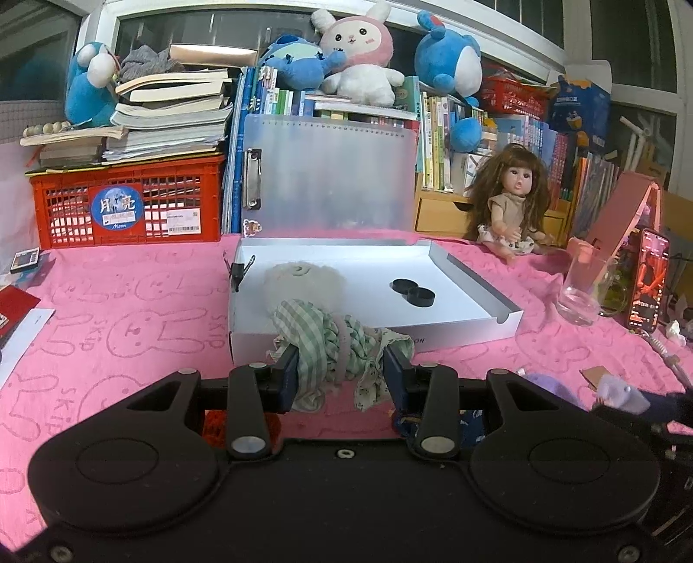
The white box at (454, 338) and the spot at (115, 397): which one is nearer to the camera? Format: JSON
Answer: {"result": "spot at (115, 397)"}
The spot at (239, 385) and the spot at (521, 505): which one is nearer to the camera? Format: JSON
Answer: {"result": "spot at (521, 505)"}
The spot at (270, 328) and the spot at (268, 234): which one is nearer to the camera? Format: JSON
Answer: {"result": "spot at (270, 328)"}
